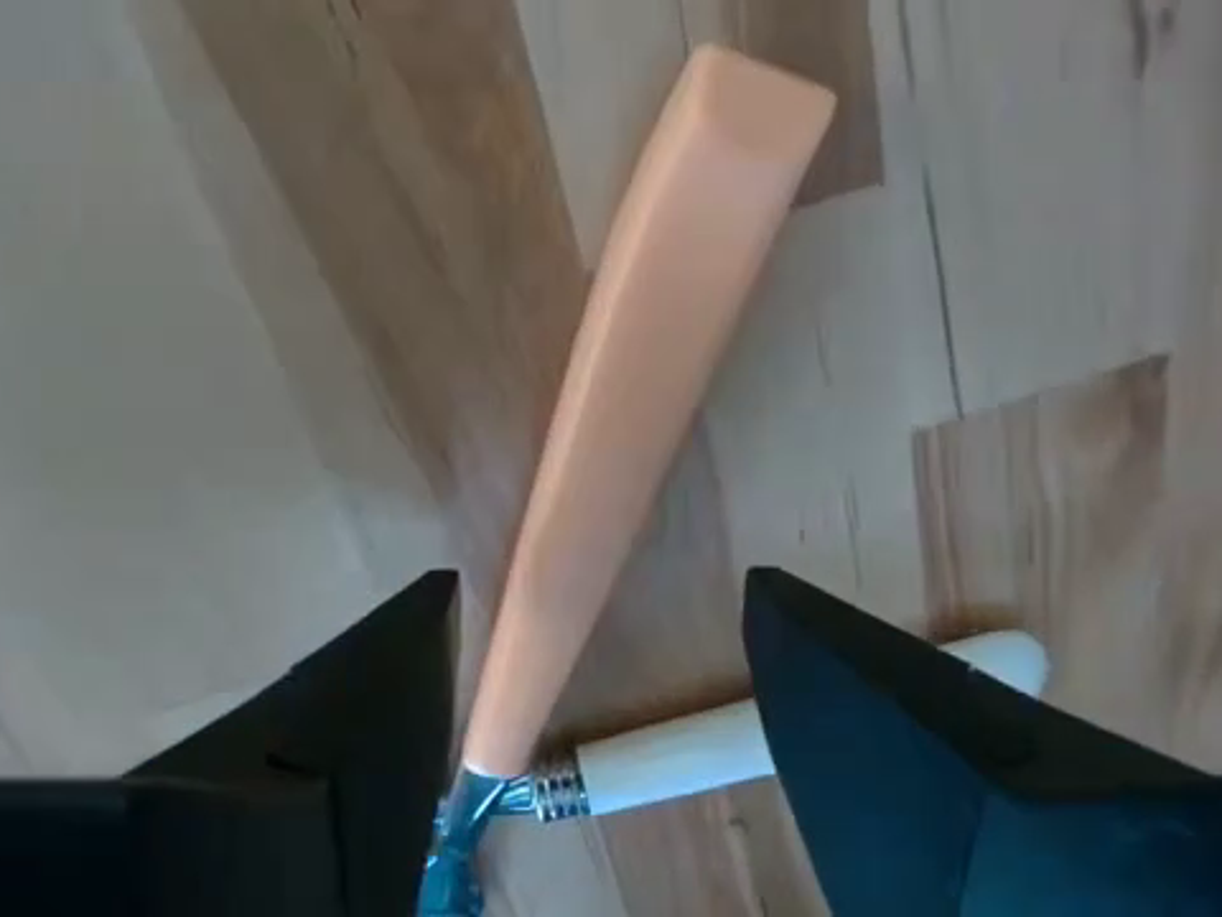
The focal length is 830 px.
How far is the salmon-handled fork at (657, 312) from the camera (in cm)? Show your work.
Actual span ≈ 11.4 cm
Endpoints: (461, 753), (767, 67)
Apparent span = √((767 - 461)² + (753 - 67)²) = 751 px
Distance from the camera = focal length · actual span / apparent span = 830 · 11.4 / 751 = 12.6 cm
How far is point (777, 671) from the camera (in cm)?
9.3
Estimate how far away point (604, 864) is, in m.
0.162
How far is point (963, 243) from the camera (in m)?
0.120
